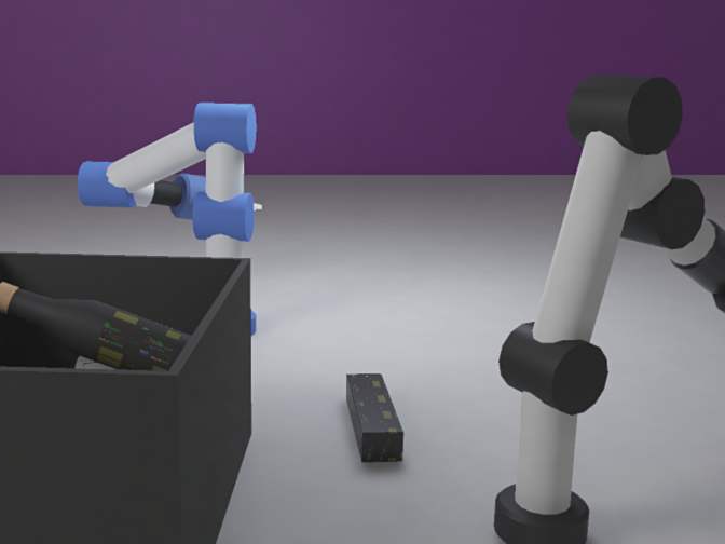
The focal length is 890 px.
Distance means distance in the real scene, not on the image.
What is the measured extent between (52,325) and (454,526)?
0.456 metres

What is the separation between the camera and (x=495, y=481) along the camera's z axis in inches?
38.35

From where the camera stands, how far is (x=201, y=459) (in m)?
0.747

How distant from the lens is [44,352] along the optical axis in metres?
1.053

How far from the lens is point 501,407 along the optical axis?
46.75 inches

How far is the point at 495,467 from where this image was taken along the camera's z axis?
3.308ft

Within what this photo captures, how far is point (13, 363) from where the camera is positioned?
1.057 meters

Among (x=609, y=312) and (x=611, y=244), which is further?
(x=609, y=312)

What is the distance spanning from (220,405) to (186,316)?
22.5cm

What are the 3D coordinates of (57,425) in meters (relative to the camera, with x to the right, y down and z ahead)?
(-0.226, 0.114, 0.654)

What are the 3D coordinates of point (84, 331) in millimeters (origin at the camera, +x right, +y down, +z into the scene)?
(-283, 61, 900)

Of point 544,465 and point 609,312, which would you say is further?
point 609,312

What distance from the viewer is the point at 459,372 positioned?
4.320 feet

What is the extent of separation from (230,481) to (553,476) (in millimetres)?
329

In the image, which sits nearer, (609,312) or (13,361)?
(13,361)

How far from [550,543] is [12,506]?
471mm

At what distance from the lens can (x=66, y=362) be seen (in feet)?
3.464
